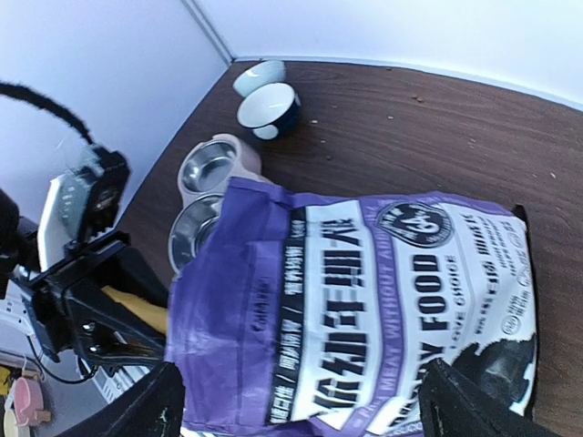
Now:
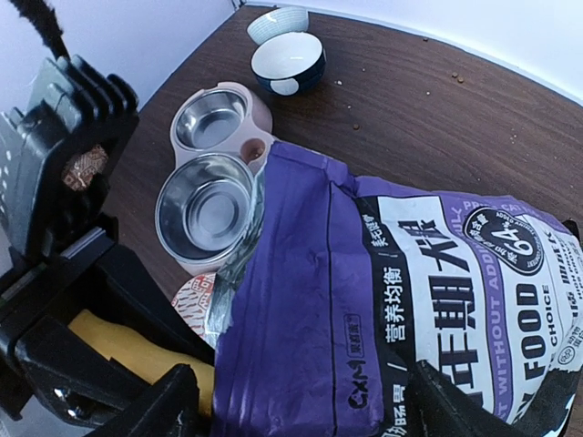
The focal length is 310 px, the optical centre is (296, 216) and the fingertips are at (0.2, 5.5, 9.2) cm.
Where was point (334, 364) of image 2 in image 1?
[245, 306]
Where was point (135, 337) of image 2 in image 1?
[137, 298]
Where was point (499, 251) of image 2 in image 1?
[400, 232]
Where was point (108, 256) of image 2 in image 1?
[122, 251]
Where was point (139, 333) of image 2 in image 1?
[140, 297]
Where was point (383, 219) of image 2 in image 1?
[308, 221]
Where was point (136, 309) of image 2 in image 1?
[137, 279]
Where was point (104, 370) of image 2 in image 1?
[115, 308]
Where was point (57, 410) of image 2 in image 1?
[84, 347]
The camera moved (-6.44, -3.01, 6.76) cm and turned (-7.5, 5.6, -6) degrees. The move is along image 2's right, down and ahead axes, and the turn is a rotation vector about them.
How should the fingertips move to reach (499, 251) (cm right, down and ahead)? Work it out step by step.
Match in image 1: (400, 232)
Lens distortion: too large to triangulate
Depth by eye: about 15.1 cm
Right of the camera: about 11.7 cm
Down from the camera: about 2.0 cm
Offset = (right, down, depth) - fingertips = (11.7, 2.0, 15.1) - (0.2, 5.5, 9.2) = (11.5, -3.5, 5.9) cm
Would the fingertips close on that exact spot? no
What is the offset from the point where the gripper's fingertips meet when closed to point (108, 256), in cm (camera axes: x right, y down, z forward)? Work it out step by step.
Match in image 1: (122, 251)
Lens distortion: large, but it mostly cancels out here
Corrected for the turn = (122, 251) rotated by (7.5, -5.6, 6) degrees = (79, 190)
Disparity in y = 190 - 256 = -66 px
Pixels from centre = 190 - 216 = -26 px
Depth = (focal length * move down - pixels from centre * move ahead) / disparity = (310 * (-3.01) - (-26) * 6.76) / (-66) = (-933.1 - (-175.76)) / (-66) = -757.34 / (-66) = 11.5 cm
Right of the camera: about -8.0 cm
Down from the camera: about 1.7 cm
Offset = (right, down, depth) - fingertips = (-8.0, 1.7, 11.5) - (0.2, 5.5, 9.2) = (-8.2, -3.8, 2.3) cm
Would the fingertips close on that exact spot? no
